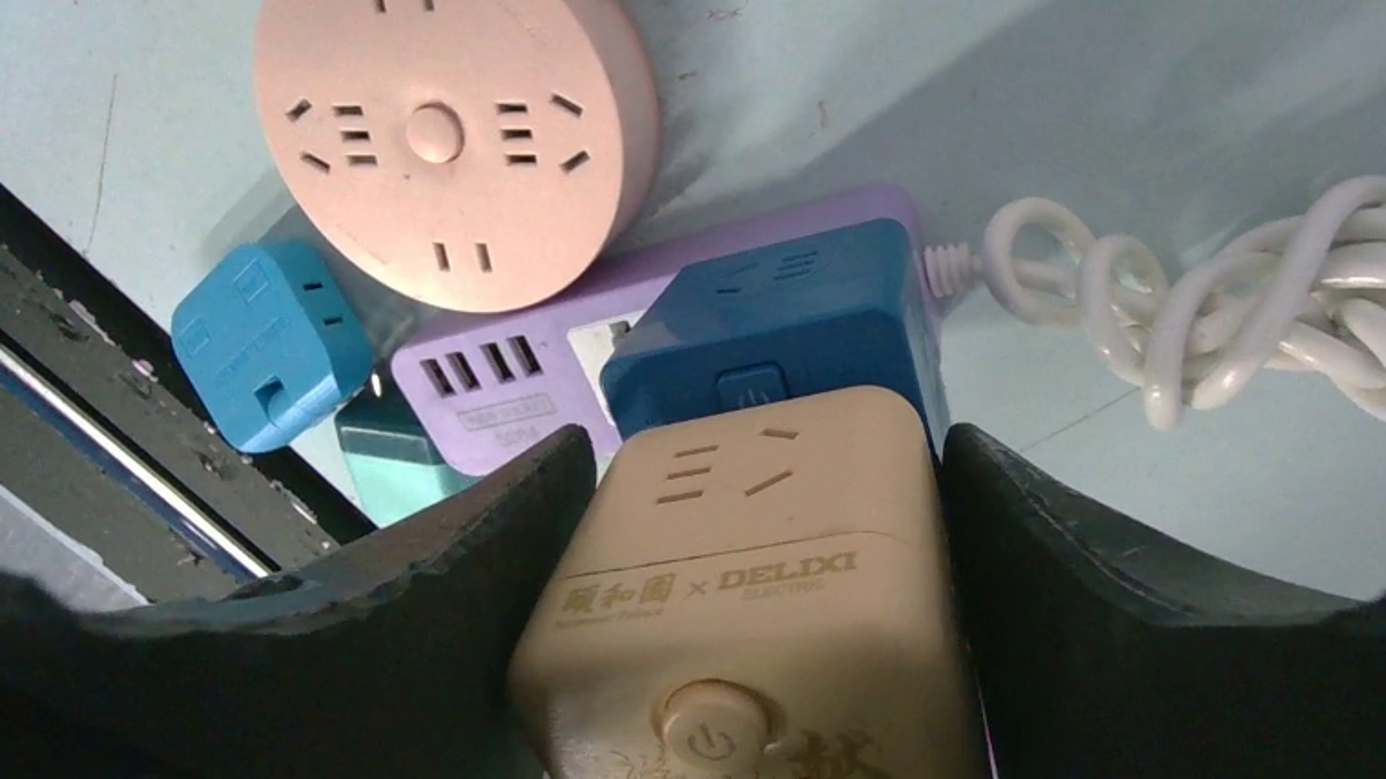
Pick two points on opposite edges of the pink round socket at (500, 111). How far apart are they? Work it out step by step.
Actual size ≈ 10.4 cm
Endpoints: (259, 111), (661, 111)
Apparent size = 661 - 259 = 402 px
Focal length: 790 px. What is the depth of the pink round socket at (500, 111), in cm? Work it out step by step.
Depth = focal length × actual size / apparent size = 790 × 10.4 / 402 = 20.4 cm
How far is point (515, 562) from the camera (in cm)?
10.3
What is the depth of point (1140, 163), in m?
0.20
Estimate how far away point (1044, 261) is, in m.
0.22
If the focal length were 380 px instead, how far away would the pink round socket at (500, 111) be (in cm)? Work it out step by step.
Depth = focal length × actual size / apparent size = 380 × 10.4 / 402 = 9.8 cm
